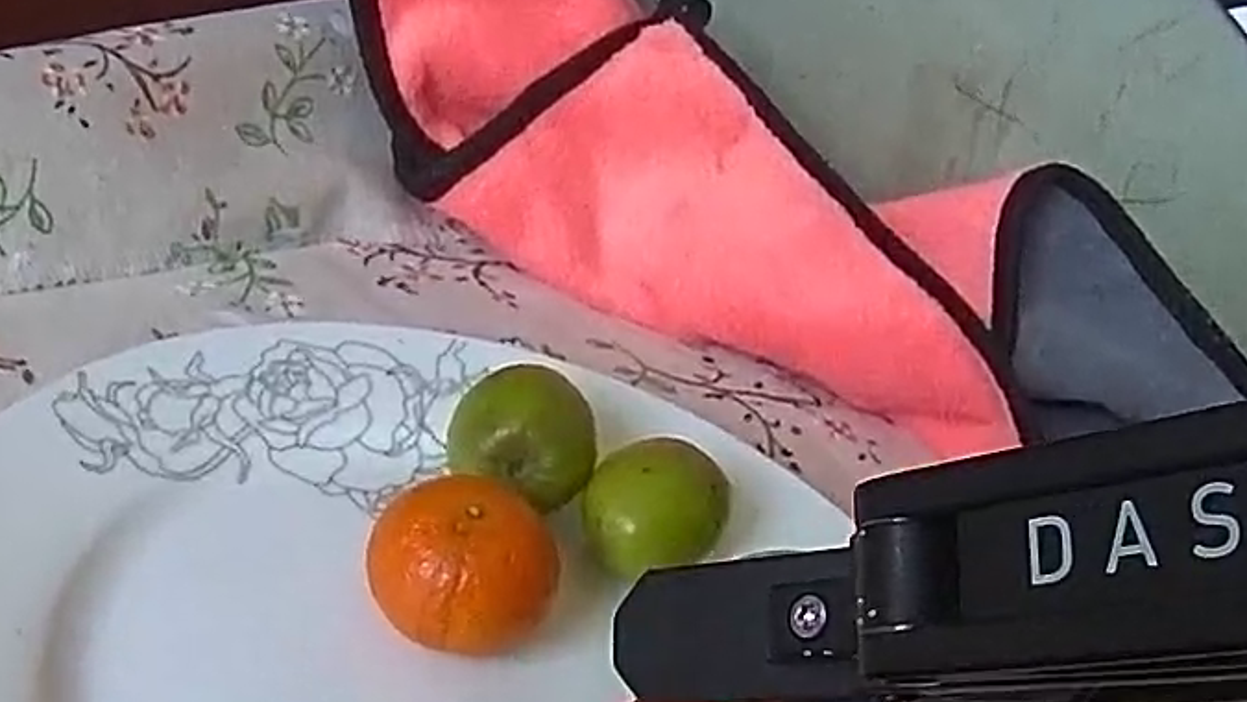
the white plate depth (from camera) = 22.6 cm
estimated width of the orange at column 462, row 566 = 3.4 cm
